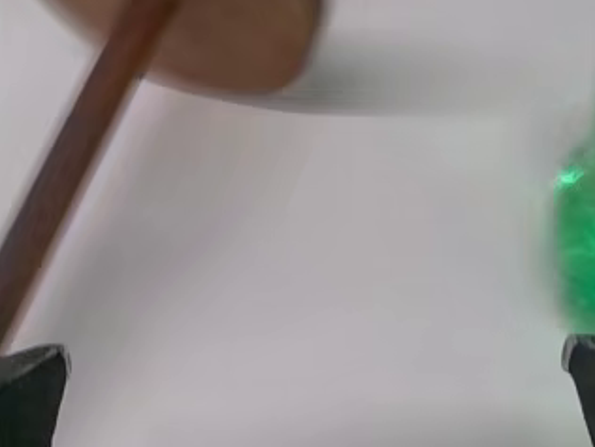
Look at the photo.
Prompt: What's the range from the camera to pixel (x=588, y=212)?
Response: I'd estimate 7.4 inches.

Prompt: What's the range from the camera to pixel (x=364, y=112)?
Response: I'd estimate 9.4 inches.

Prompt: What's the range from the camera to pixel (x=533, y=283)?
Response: I'd estimate 8.0 inches.

